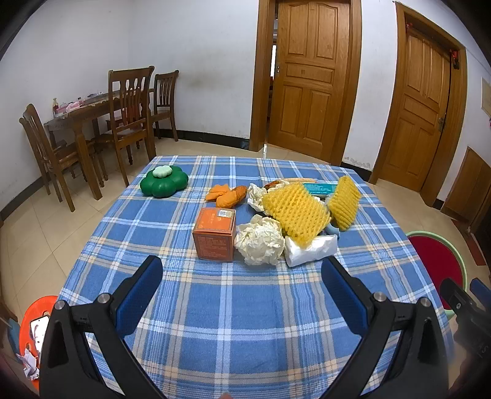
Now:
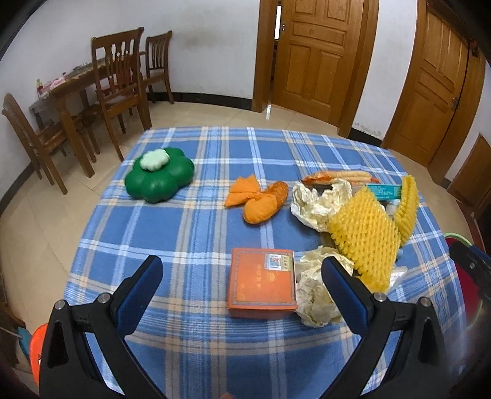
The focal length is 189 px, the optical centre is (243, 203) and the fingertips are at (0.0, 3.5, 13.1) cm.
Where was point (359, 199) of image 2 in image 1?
[288, 187]
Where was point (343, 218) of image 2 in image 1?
[272, 197]
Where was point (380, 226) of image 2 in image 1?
[305, 204]
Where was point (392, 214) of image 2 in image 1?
[327, 202]
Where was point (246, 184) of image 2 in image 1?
[221, 188]
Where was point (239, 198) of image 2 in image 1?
[214, 195]
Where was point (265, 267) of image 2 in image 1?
[216, 215]
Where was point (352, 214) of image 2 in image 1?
[280, 195]
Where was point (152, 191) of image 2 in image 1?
[159, 189]
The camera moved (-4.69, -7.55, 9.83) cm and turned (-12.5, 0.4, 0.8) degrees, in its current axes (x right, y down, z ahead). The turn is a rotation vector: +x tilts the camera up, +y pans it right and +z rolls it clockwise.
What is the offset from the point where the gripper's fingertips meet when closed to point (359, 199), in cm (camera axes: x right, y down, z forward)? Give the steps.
Match in image 1: (288, 187)
Lens distortion: too large to triangulate
Depth by eye ~ 15.3 cm
Right of the camera ~ 10.8 cm
Down from the camera ~ -0.4 cm
From the fingertips = (right, down, depth) - fingertips = (10.8, -0.4, 15.3) - (0.0, 3.5, 13.1) = (10.8, -3.9, 2.2) cm
Between the fingers? no
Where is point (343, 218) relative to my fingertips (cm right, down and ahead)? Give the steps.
Match in image 1: (272, 197)
Lens distortion: too large to triangulate
Depth by eye ~ 14.1 cm
Right of the camera ~ 8.3 cm
Down from the camera ~ 1.3 cm
From the fingertips = (right, down, depth) - fingertips = (8.3, 1.3, 14.1) - (0.0, 3.5, 13.1) = (8.3, -2.2, 1.0) cm
Between the fingers? no
